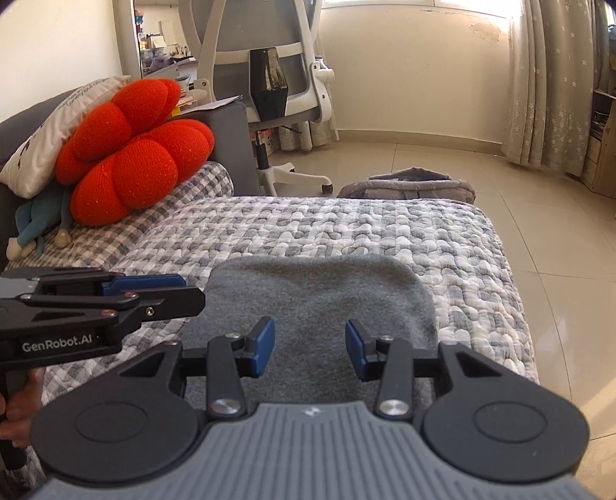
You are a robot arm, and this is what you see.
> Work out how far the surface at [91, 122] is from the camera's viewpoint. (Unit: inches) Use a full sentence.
The estimated depth of the surface at [91, 122] from the camera is 15.6 in.
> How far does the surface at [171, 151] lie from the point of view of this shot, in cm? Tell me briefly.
The depth of the surface at [171, 151] is 48.4 cm.
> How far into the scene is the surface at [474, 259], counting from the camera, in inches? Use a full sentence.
The surface at [474, 259] appears at a camera distance of 10.9 in.
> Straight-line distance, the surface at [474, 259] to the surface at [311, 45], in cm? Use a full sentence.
The direct distance between the surface at [474, 259] and the surface at [311, 45] works out to 98.6 cm.
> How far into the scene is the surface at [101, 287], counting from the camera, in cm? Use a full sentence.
The distance from the camera to the surface at [101, 287] is 15.4 cm.
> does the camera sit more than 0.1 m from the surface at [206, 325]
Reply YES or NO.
YES
